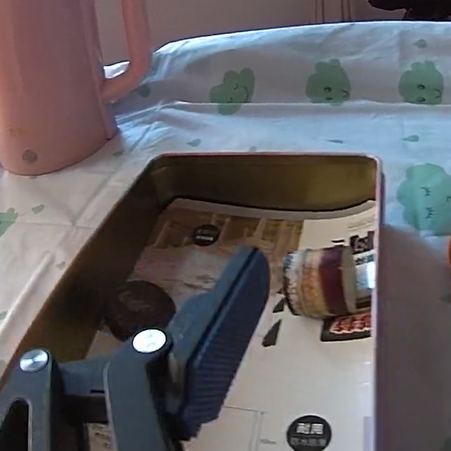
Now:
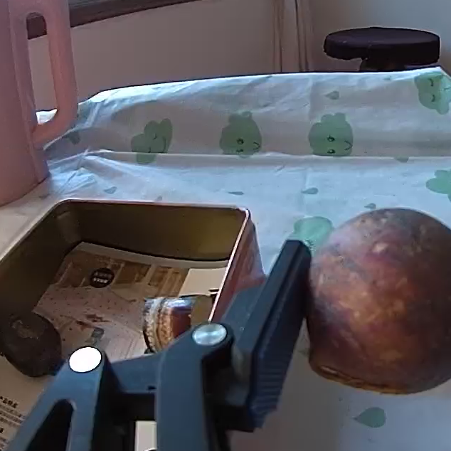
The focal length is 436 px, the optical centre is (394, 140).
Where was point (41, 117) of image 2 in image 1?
[111, 70]
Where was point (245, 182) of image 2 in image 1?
[342, 130]
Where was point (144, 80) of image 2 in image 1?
[188, 33]
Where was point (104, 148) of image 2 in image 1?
[180, 100]
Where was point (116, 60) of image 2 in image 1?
[159, 14]
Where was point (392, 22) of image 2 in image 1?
out of view
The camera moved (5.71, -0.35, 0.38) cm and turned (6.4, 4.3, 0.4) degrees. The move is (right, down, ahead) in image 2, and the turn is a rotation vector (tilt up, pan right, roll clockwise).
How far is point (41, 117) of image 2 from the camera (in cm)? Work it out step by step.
Match in image 1: (111, 70)
Lens distortion: too large to triangulate
Estimated depth ~ 34.5 cm
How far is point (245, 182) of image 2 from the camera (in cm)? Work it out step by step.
Match in image 1: (342, 130)
Lens distortion: too large to triangulate
Estimated depth ~ 35.9 cm
